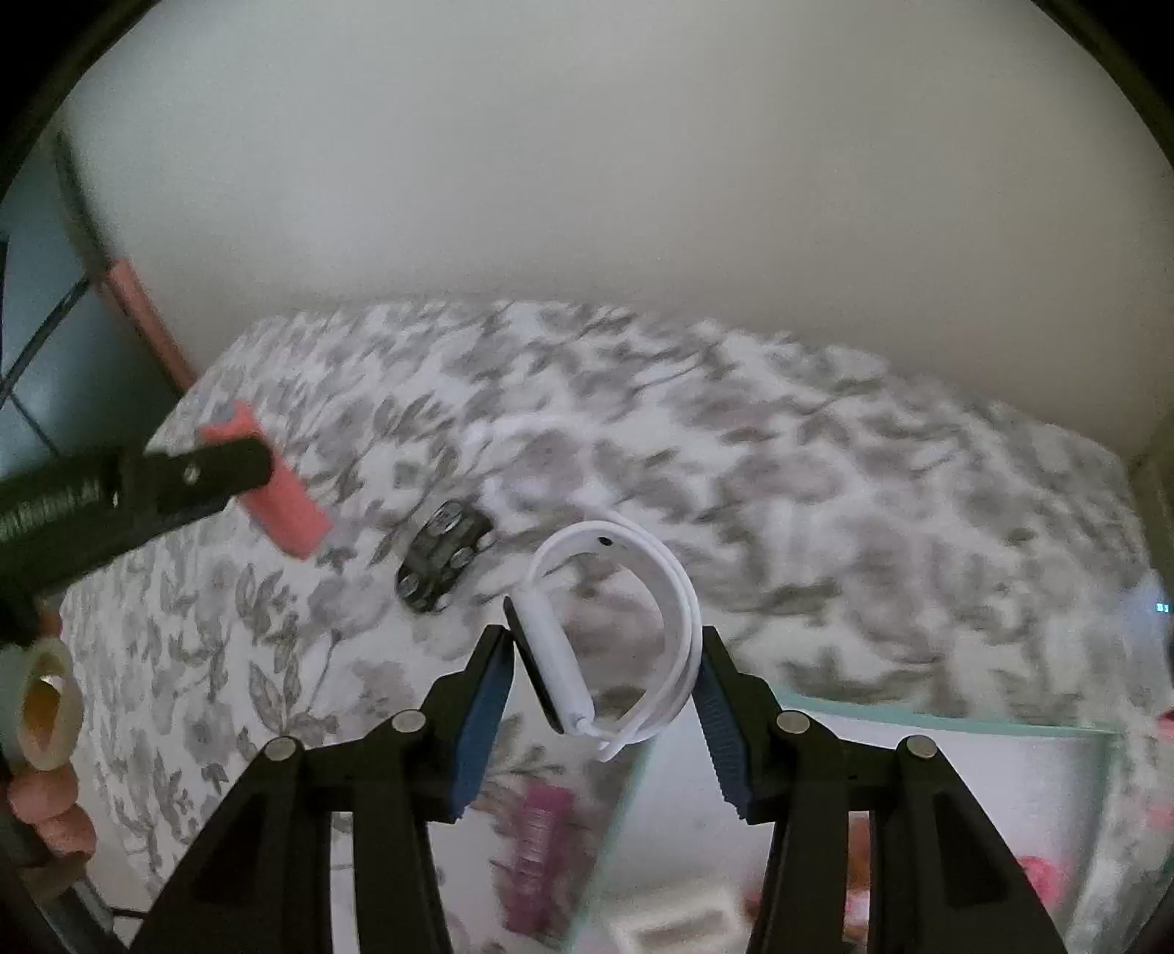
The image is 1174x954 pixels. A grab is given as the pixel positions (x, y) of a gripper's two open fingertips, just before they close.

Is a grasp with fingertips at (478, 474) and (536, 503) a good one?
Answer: No

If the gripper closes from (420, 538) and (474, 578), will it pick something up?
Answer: Yes

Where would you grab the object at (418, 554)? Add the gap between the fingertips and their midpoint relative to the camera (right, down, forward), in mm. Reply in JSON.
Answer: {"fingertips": [[420, 521], [485, 591]], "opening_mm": 72, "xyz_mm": [-86, 22, 257]}

